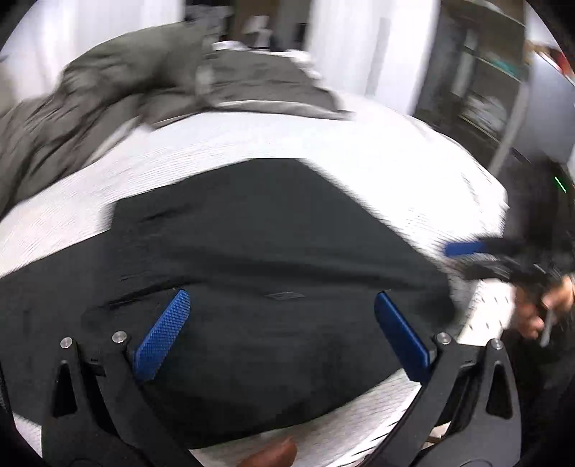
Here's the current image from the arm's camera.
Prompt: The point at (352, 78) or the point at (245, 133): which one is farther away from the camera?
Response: The point at (352, 78), by depth.

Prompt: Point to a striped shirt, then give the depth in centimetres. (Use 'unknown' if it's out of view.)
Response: unknown

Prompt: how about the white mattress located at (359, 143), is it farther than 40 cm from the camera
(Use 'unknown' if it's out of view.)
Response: yep

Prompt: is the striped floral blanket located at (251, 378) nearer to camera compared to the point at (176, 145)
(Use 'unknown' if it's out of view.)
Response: unknown

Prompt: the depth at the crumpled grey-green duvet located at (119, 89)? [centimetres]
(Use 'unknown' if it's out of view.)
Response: Close to 45.2 cm.

